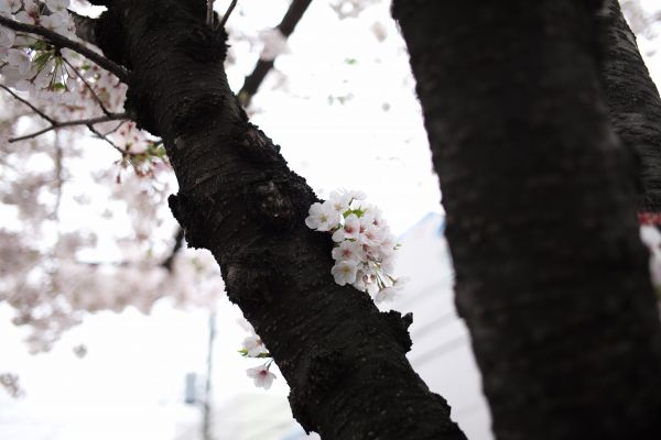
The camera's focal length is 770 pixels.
Distance of the thin twig at pixel (x=72, y=124) from camera < 20 inches?
Answer: no
What's the 3D distance the thin twig at pixel (x=72, y=124) to the surface at (x=562, y=69)?
Answer: 25.6 inches
please estimate depth for the cherry blossom cluster at pixel (x=358, y=243)
Answer: 30.0 inches
From this vantage point, how far off is the surface at (x=654, y=173)?
Answer: 30.1 inches
Tell me the distance from the camera to the surface at (x=562, y=69).
Answer: 19.6 inches
